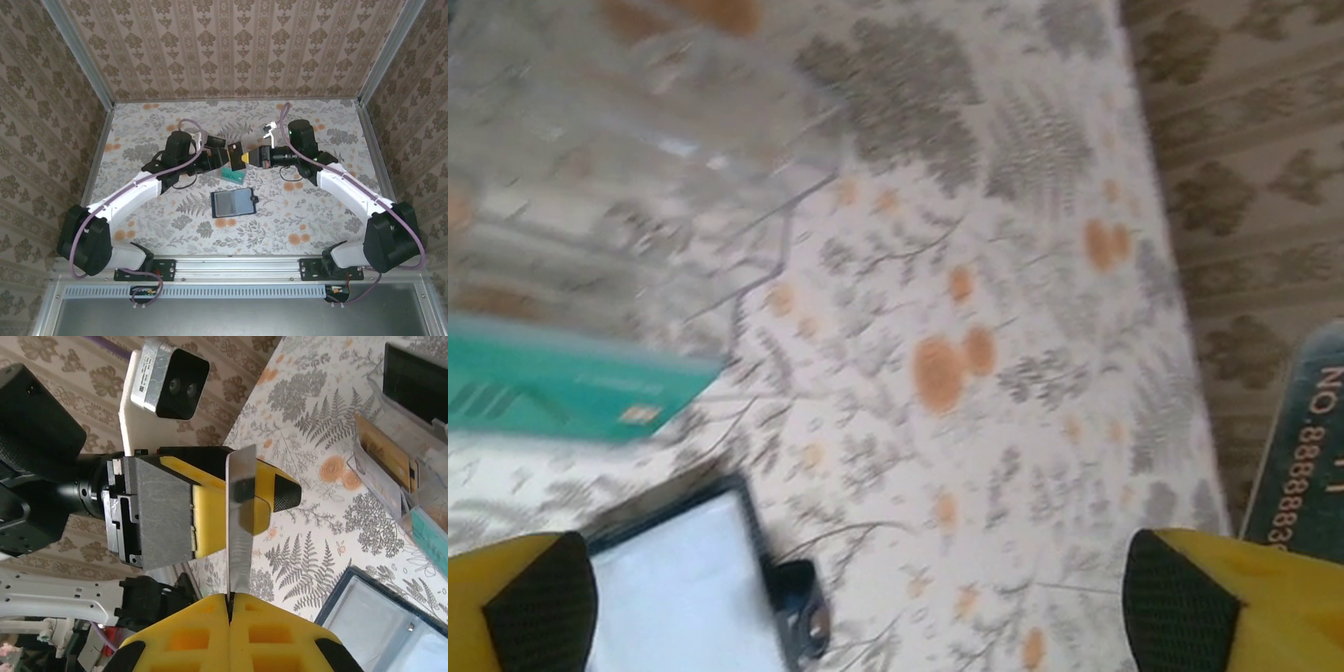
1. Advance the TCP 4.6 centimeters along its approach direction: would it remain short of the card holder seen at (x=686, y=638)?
Yes
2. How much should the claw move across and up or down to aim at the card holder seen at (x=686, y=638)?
Left by 5.7 centimeters and down by 14.2 centimeters
